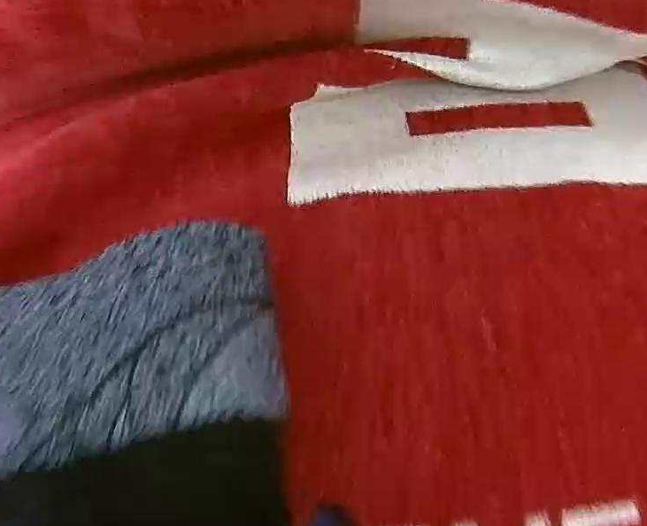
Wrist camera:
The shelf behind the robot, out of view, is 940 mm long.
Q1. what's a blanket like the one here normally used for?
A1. It's normally used to keep someone warm, such as in bed or on a sofa.

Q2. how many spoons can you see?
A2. There are no spoons in view.

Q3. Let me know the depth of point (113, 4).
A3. Roughly 14.8 cm.

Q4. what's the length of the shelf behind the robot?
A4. The shelf is 940 mm long.

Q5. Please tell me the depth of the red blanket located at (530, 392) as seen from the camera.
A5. Roughly 15.4 cm.

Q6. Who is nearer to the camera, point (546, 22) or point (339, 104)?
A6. Point (546, 22).

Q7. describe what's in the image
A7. A red fabric with white woven patches fills most of the view, with a grey-blue fuzzy area and a black area at the lower left.

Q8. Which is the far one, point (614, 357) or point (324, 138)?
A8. Point (324, 138).

